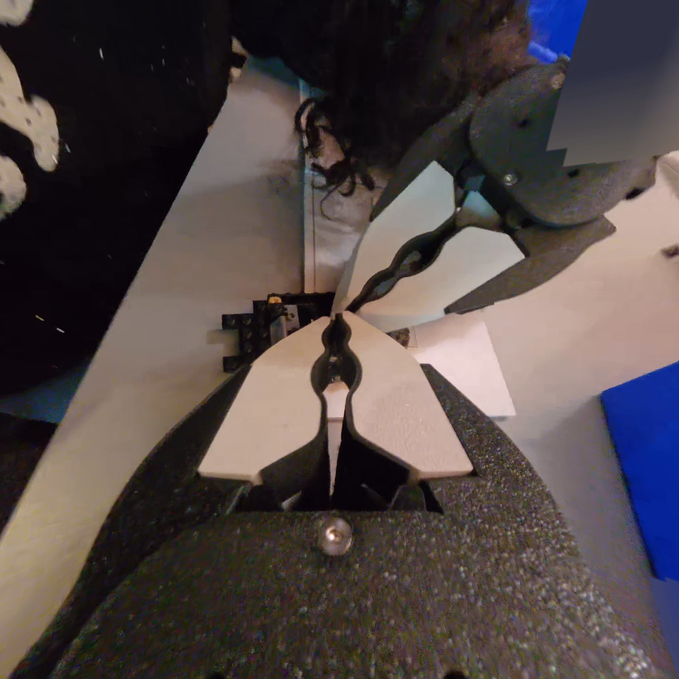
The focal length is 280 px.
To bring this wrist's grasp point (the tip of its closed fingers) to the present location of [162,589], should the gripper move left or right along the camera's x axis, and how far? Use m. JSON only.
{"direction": "left", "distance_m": 0.026}

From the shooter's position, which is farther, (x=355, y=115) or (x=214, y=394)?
(x=355, y=115)

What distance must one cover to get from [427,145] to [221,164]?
0.157 meters

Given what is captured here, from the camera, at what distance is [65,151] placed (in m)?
0.148

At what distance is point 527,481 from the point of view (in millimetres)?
62

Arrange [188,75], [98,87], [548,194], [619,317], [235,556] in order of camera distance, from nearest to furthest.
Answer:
[235,556] < [548,194] < [98,87] < [188,75] < [619,317]

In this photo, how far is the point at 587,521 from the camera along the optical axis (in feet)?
0.515

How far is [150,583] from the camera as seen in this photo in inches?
1.74

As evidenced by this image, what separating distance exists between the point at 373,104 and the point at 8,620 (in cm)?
30.5

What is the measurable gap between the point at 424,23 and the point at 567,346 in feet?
0.738

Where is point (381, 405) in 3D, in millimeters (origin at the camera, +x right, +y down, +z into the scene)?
(12, 18, 80)

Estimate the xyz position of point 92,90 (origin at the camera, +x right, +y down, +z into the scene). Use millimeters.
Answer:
(-128, -129, 148)

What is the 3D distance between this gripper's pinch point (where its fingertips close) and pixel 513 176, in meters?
0.100

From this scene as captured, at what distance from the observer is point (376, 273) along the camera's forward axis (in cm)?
14.3

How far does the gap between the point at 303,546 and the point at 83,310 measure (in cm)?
25.6

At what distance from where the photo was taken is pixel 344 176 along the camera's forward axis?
22.9 centimetres

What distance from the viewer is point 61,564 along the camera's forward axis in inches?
4.19

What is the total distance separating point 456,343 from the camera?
191mm

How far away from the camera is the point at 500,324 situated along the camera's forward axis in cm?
20.9

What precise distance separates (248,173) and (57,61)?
106 millimetres

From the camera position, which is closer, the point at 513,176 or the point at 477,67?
the point at 513,176

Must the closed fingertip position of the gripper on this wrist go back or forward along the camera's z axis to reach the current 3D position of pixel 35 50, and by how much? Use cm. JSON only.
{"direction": "back", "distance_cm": 2.2}

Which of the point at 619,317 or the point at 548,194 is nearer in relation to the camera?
the point at 548,194

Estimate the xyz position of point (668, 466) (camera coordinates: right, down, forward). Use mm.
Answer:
(177, 68, 153)

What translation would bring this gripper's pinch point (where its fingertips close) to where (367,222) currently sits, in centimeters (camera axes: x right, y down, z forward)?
(2.3, -8.2, 7.8)

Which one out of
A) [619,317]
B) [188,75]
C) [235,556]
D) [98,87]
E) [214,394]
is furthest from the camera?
[619,317]

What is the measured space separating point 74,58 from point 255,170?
105mm
